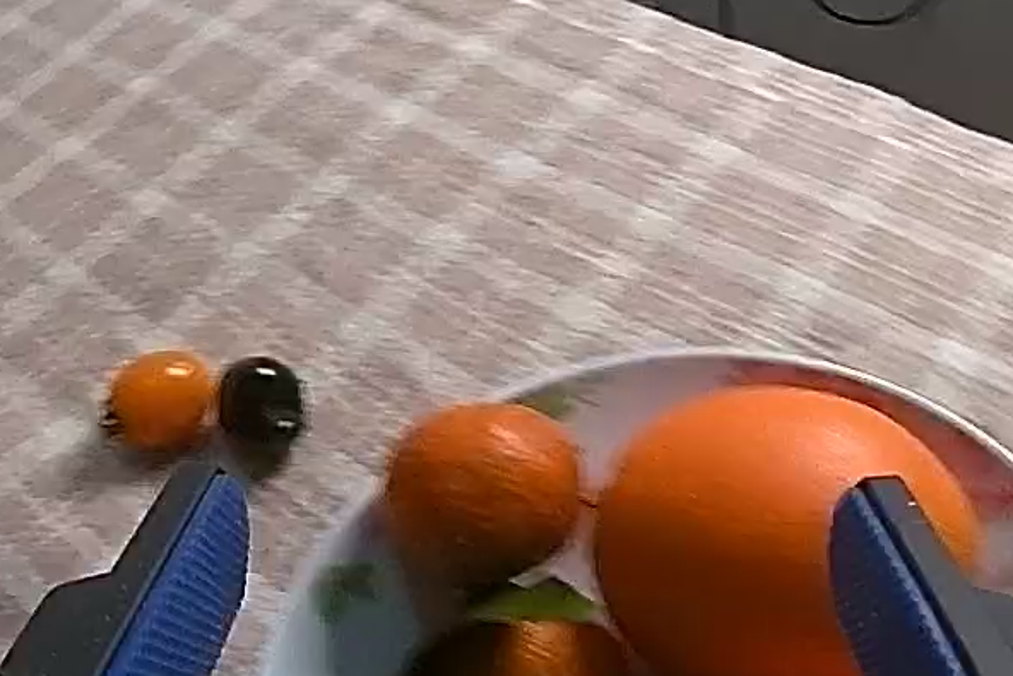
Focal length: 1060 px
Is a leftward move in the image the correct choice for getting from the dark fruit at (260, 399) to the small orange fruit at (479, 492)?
no
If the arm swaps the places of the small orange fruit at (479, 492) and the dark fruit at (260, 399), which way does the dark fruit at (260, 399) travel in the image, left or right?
right
